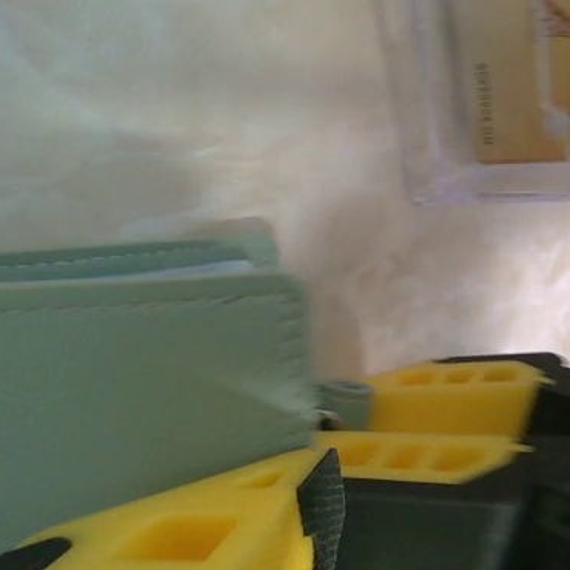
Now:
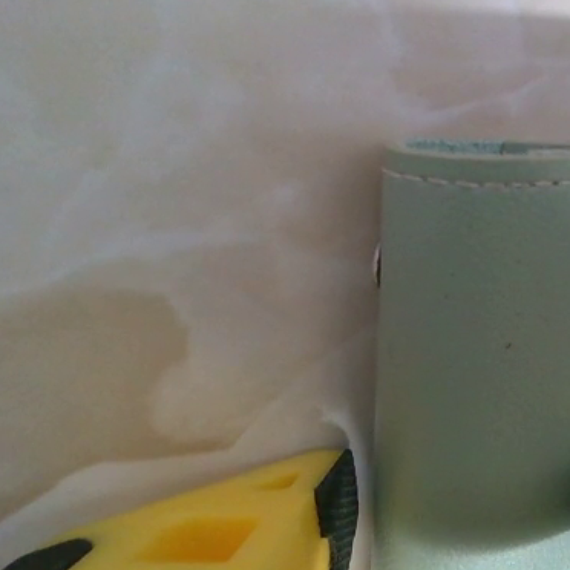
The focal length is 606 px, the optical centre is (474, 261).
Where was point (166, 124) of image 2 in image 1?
out of view
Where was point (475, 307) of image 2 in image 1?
out of view
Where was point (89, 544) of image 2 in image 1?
on the gripper
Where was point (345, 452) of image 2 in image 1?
on the gripper
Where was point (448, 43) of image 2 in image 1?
out of view
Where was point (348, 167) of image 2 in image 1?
out of view
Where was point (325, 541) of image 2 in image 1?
on the gripper
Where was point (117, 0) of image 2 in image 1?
out of view
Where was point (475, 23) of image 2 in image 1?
out of view
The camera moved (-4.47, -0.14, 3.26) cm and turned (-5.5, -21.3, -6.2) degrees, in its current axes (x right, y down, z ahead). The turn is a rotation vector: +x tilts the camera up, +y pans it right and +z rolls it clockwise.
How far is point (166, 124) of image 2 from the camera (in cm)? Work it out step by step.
Same point in image 1: out of view, so can't triangulate
Estimated depth: about 6.6 cm
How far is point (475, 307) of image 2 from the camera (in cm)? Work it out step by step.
Same point in image 1: out of view, so can't triangulate
Estimated depth: about 7.5 cm
